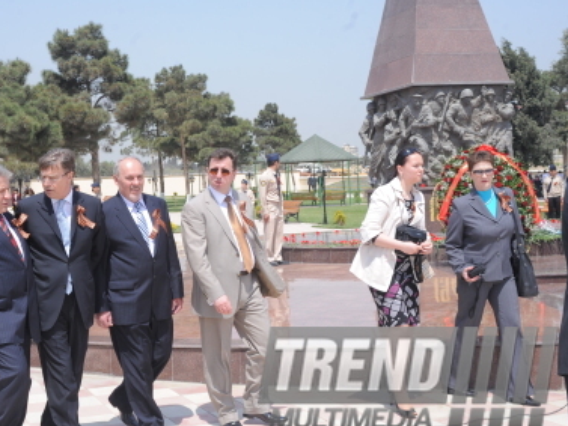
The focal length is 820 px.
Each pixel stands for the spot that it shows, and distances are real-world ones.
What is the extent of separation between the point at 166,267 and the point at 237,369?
1488 millimetres

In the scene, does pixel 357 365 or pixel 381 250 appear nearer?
pixel 381 250

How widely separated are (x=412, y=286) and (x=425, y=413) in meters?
0.83

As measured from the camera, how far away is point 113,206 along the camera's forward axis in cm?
476

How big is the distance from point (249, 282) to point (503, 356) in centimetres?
181

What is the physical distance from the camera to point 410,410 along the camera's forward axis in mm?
5169

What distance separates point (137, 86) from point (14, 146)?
13610 mm

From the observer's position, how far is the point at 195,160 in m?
46.0

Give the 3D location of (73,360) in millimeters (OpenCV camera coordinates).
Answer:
(-1198, 841, 4567)

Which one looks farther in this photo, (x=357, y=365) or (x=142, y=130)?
(x=142, y=130)

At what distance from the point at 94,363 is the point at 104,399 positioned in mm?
781

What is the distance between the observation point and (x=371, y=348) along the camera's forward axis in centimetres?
615

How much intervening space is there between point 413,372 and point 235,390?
4.19 feet

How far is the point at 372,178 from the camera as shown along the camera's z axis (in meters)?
15.4

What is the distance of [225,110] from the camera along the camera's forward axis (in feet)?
156

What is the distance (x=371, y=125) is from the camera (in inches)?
602

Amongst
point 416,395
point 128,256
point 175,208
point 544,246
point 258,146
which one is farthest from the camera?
point 258,146

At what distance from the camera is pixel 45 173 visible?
448 centimetres

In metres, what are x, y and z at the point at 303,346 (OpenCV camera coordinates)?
(0.15, 1.04, 6.40)

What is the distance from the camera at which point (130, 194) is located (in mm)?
4752

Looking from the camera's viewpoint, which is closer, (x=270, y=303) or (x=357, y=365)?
(x=357, y=365)

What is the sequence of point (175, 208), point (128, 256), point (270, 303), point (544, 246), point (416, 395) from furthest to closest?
point (175, 208)
point (544, 246)
point (270, 303)
point (416, 395)
point (128, 256)

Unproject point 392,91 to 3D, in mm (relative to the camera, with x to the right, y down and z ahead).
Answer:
(1875, -2128, 14538)
